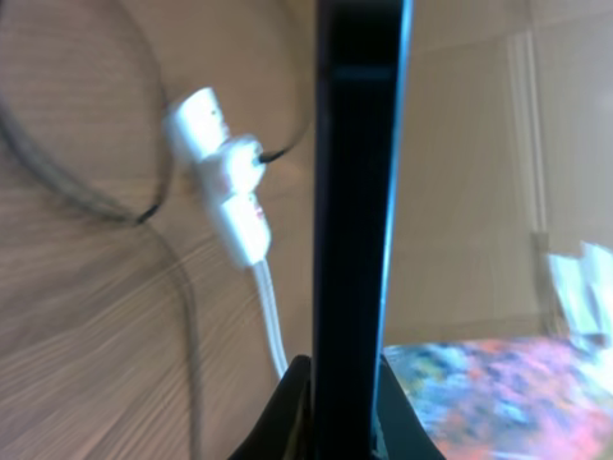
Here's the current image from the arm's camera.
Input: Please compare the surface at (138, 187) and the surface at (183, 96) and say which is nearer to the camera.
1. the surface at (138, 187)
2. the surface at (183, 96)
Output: 1. the surface at (138, 187)
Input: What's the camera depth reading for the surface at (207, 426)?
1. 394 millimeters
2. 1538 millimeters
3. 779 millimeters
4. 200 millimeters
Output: 1. 394 millimeters
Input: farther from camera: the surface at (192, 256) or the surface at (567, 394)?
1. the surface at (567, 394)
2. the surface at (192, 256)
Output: 1. the surface at (567, 394)
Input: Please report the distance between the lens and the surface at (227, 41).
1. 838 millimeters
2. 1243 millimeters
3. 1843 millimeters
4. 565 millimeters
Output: 4. 565 millimeters
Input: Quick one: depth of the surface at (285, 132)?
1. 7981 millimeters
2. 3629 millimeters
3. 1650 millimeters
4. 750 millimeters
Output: 4. 750 millimeters
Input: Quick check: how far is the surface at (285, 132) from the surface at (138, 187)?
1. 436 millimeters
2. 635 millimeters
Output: 1. 436 millimeters
